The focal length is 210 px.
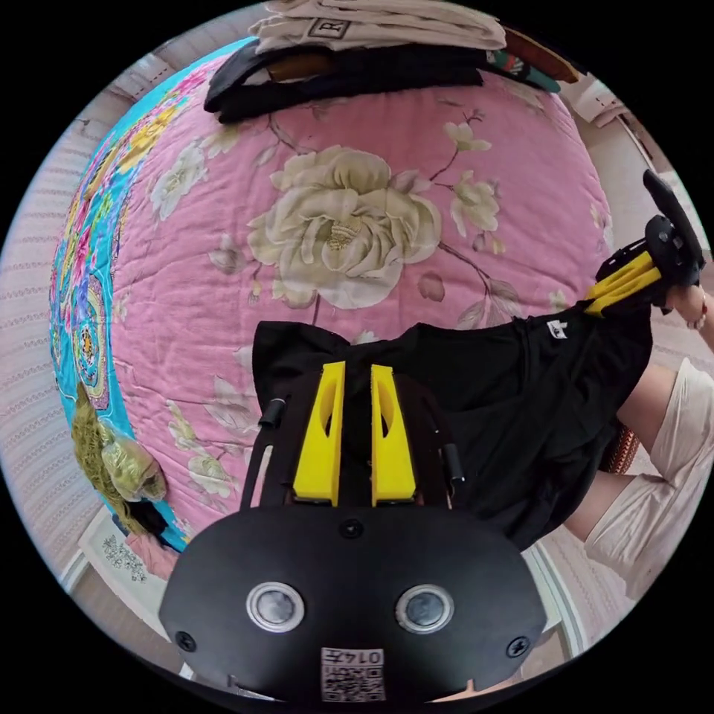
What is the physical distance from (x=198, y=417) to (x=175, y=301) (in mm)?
138

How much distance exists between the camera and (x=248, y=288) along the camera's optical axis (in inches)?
6.89

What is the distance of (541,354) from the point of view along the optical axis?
0.176 m

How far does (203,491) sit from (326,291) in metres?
0.341

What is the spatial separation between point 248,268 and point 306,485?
7.52 inches

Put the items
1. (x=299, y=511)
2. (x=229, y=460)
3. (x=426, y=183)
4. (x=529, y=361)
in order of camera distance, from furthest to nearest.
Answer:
(x=229, y=460) → (x=529, y=361) → (x=426, y=183) → (x=299, y=511)

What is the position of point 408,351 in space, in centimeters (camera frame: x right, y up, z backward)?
(4.4, 1.1, -18.4)

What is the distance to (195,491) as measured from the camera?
0.240m

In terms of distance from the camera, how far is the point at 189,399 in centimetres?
19.8

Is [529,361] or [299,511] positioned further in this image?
[529,361]

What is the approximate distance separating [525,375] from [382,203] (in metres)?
0.220

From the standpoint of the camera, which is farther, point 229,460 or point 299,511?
point 229,460

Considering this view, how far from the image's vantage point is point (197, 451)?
8.45 inches

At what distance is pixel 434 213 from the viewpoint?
14.9 cm

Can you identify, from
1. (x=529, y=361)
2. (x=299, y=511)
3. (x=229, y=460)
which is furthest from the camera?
(x=229, y=460)

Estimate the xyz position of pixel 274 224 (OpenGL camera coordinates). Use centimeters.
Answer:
(-7.9, 12.9, -15.9)

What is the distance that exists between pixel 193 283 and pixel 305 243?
5.06 inches

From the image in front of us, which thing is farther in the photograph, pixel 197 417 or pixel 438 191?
pixel 197 417

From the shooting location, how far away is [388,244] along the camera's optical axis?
16.3cm

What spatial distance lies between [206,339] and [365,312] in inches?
6.51

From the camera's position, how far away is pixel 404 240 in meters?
0.160

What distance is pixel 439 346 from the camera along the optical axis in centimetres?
18.3

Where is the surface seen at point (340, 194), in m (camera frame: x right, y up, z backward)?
(-0.017, 0.153, -0.152)
